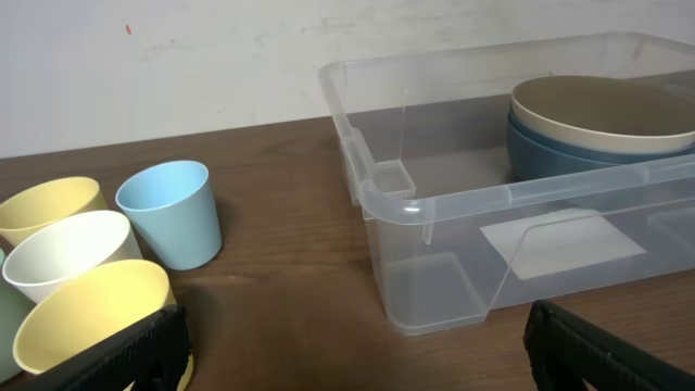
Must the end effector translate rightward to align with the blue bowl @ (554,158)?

yep

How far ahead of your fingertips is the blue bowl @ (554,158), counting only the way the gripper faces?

0.241 meters

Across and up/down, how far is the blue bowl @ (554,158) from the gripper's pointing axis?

right: 0.192 meters / down: 0.040 meters

